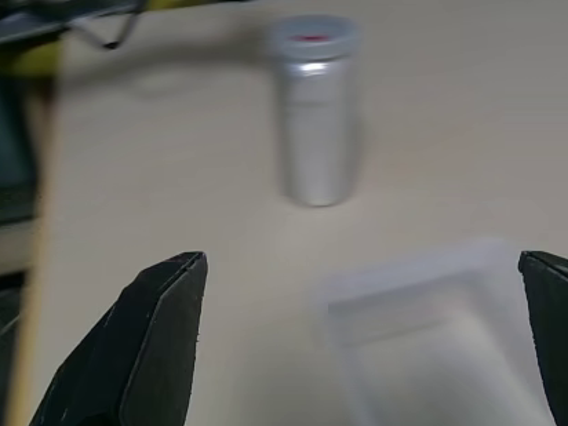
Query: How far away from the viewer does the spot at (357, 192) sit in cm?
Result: Somewhere near 37.9 centimeters.
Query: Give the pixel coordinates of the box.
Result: (439, 350)
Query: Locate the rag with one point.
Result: I can't see the rag here.
